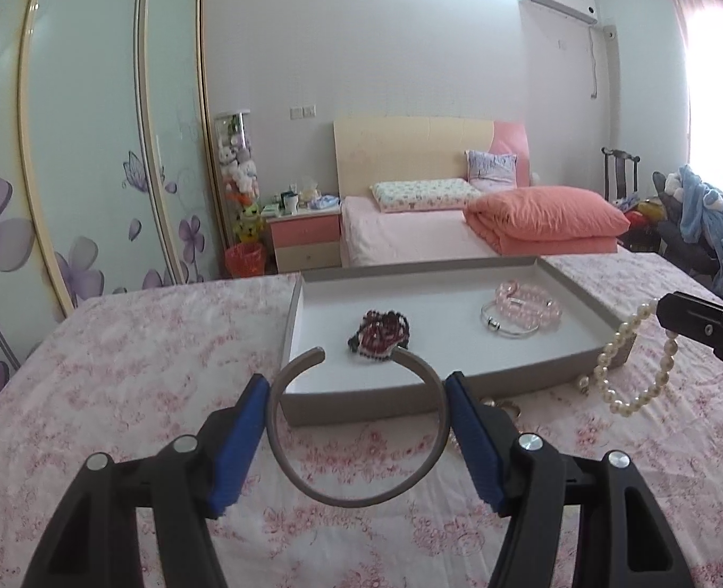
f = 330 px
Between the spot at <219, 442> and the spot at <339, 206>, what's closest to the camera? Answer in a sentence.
Of the spot at <219, 442> and the spot at <339, 206>, the camera is closer to the spot at <219, 442>.
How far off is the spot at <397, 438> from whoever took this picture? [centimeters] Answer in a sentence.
The depth of the spot at <397, 438> is 21 centimetres.
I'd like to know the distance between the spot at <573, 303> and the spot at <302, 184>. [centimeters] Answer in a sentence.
The actual distance between the spot at <573, 303> and the spot at <302, 184> is close to 213 centimetres.
